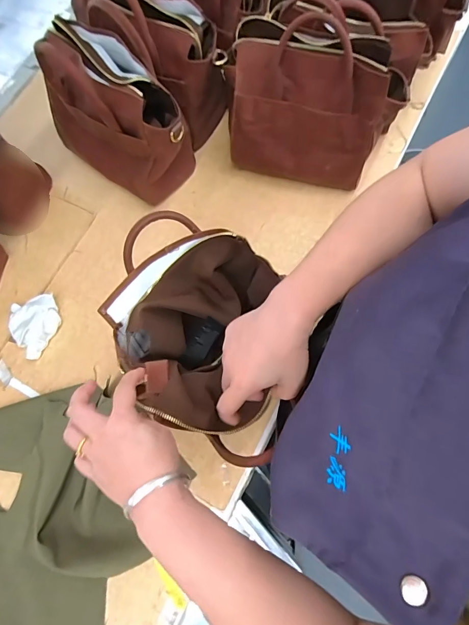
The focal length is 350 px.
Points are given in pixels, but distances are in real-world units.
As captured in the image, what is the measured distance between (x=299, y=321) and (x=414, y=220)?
0.13 m

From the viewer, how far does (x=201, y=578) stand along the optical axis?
0.852 ft

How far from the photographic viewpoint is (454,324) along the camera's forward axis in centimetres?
17.7

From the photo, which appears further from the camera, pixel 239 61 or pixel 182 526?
pixel 239 61

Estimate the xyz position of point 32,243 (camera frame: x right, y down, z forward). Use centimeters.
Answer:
(-36.3, -12.4, 63.8)

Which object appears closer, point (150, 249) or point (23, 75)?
point (150, 249)

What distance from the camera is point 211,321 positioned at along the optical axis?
0.46 metres

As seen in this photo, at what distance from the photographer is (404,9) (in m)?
0.56

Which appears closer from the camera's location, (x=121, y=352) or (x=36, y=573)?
(x=121, y=352)

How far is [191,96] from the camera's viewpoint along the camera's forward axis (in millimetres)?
592

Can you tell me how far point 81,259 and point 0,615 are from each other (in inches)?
20.32

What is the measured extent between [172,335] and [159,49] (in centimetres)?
47.1

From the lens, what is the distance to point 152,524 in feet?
0.90

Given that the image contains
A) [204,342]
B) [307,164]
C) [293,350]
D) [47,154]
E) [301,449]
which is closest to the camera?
[301,449]

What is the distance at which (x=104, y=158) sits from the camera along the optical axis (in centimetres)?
64.3

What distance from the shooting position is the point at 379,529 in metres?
0.19

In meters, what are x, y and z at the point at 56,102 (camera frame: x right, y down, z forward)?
(-0.300, -0.354, 0.597)

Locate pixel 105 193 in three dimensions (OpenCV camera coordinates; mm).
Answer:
(-243, -223, 666)

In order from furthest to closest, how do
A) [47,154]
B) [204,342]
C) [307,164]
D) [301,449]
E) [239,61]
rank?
[47,154] > [307,164] > [239,61] > [204,342] > [301,449]

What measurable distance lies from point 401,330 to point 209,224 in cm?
50.3

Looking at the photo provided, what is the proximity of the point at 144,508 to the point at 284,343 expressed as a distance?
17.6cm

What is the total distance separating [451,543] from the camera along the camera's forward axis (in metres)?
0.16

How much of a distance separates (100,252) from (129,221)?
78mm
